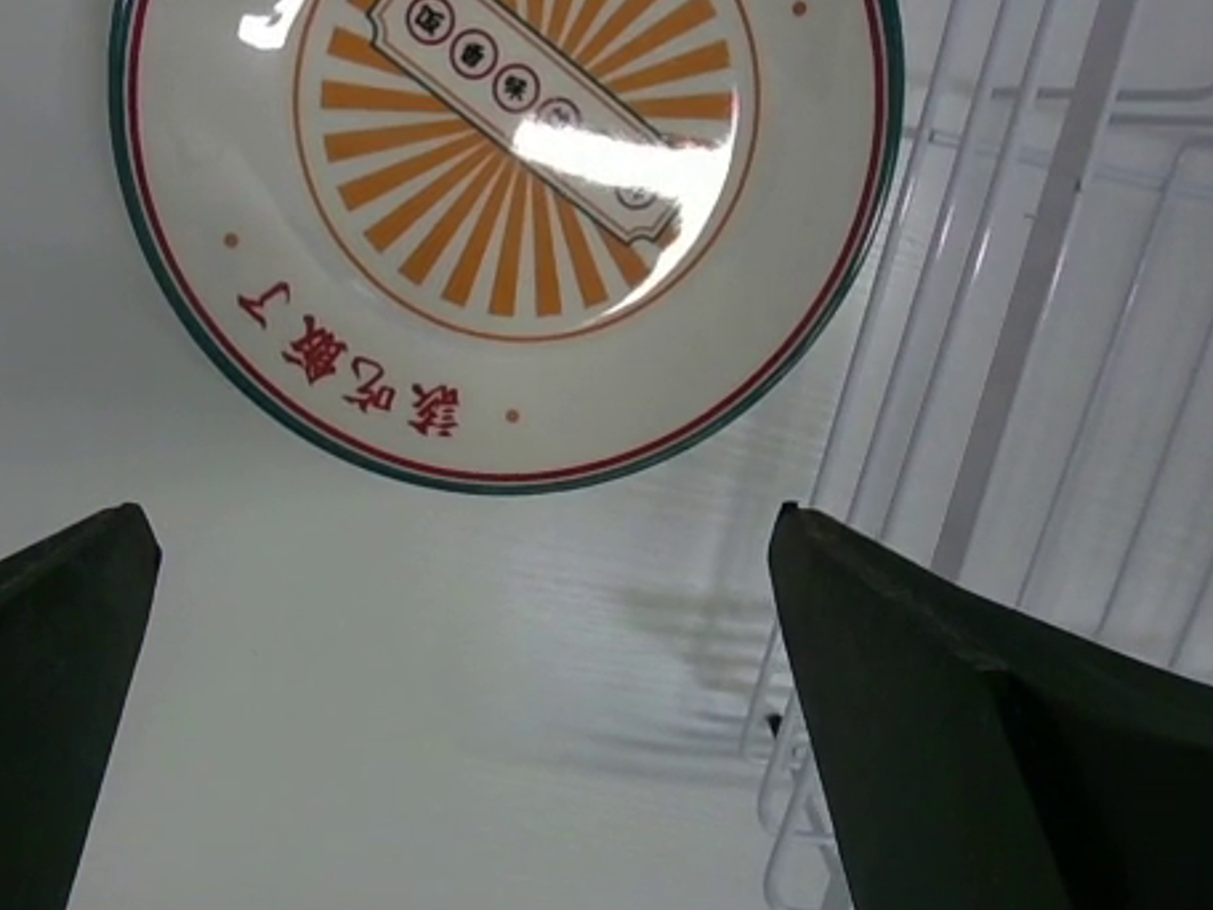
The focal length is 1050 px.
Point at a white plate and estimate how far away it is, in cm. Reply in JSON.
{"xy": [509, 51], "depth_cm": 27.1}
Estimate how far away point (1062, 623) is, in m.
0.345
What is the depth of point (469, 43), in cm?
26.9
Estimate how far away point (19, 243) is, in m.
0.274
